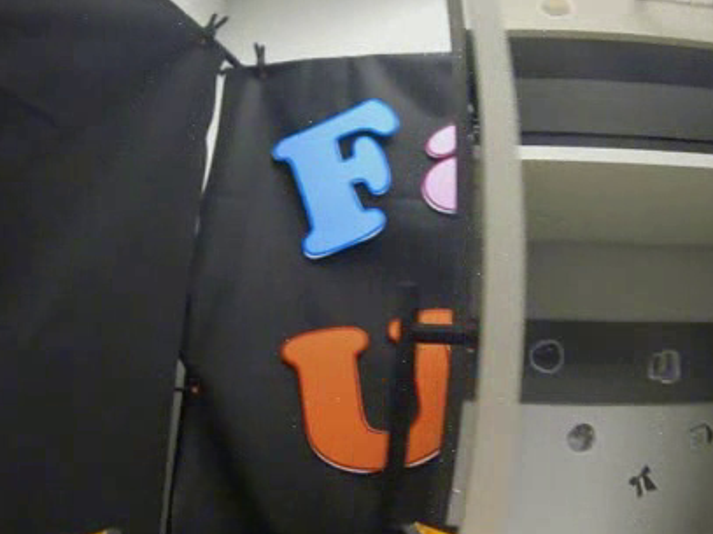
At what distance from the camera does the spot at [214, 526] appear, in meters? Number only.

0.86

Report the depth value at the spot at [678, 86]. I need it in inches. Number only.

21

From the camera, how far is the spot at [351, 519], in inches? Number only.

33

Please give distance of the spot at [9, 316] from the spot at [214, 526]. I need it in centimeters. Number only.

54

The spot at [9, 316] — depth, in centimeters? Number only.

64

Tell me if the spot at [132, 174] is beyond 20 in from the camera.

Yes.

